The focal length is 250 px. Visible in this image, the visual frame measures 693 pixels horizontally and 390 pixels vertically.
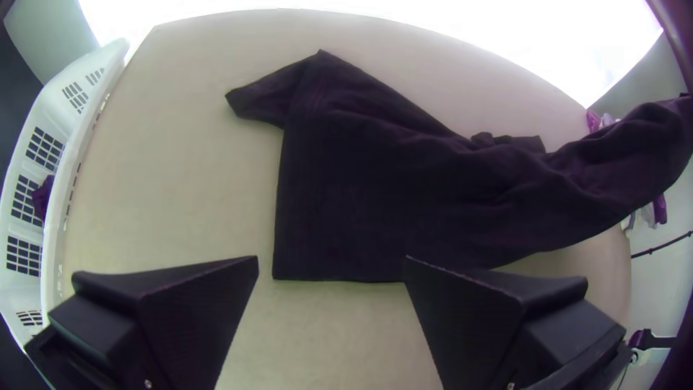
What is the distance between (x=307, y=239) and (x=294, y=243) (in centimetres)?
1.1

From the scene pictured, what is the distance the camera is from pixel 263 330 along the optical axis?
18.0 centimetres

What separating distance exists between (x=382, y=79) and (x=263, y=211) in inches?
8.33

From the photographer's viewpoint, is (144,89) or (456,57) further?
(456,57)

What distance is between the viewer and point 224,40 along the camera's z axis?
276 millimetres

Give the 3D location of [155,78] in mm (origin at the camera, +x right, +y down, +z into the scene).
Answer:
(-235, -165, 247)

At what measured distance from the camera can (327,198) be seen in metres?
0.21

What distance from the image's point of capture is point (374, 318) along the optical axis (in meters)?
0.19

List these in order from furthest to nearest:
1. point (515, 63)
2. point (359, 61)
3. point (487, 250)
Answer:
point (515, 63), point (359, 61), point (487, 250)

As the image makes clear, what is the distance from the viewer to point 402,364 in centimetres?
18.1

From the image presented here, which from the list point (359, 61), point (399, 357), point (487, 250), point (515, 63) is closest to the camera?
point (399, 357)

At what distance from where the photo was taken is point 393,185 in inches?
8.81

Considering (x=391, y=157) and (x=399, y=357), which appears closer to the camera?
(x=399, y=357)

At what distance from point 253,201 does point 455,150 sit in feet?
0.67

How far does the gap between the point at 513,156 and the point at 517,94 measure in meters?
0.19

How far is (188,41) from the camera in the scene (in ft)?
0.90

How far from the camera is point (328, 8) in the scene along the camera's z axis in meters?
0.32

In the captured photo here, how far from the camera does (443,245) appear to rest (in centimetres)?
21.3

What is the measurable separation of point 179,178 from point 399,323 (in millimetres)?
245

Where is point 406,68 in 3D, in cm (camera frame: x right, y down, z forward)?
(10.4, -17.6, 29.0)

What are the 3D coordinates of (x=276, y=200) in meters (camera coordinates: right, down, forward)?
(-0.045, 0.000, 0.210)

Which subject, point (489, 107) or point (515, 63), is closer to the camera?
point (489, 107)

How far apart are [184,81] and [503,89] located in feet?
1.59
